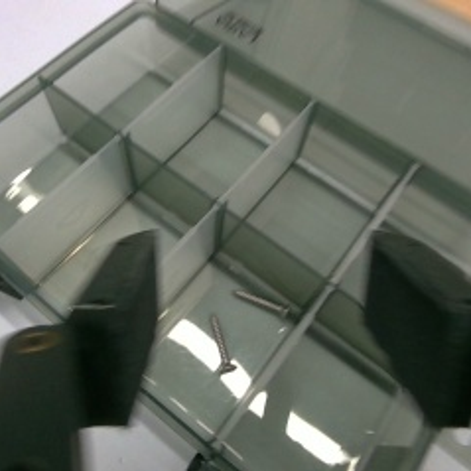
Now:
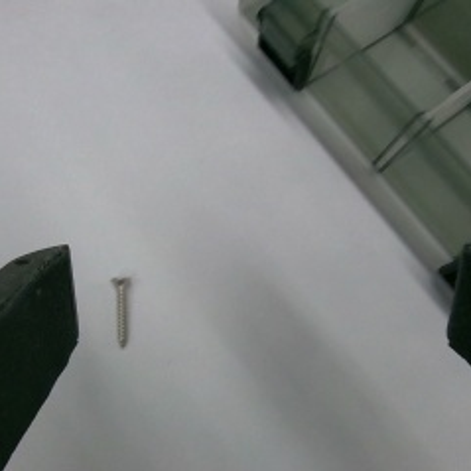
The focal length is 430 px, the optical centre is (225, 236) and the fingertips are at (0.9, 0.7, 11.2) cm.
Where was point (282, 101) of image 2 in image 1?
[9, 307]
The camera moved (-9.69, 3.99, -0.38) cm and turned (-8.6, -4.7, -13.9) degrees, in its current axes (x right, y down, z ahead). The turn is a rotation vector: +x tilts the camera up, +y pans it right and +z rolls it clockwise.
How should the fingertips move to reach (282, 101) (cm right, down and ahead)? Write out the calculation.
Same point in image 1: (9, 307)
Lens distortion: small
With the camera's turn undone = (9, 307) rotated by (8.6, 4.7, 13.9) degrees = (50, 194)
Parallax in x = 50 − 282 = -232 px
Pixels from centre = 50 − 225 = -175 px
Depth = (focal length × move right − pixels from centre × move ahead) / parallax = (430 × (-9.69) − (-175) × (-0.38)) / (-232) = (-4166.7 − 66.5) / (-232) = -4233.2 / (-232) = 18.2 cm
Right of the camera = (x − centre x) × depth / focal length = (282 − 225) × 18.2 / 430 = 2.4 cm
Down from the camera = (y − centre y) × depth / focal length = (101 − 236) × 18.2 / 430 = -5.7 cm
From the fingertips = (right, down, depth) − fingertips = (2.4, -5.7, 18.2) − (0.9, 0.7, 11.2) = (1.5, -6.4, 7.0) cm
Between the fingers? no
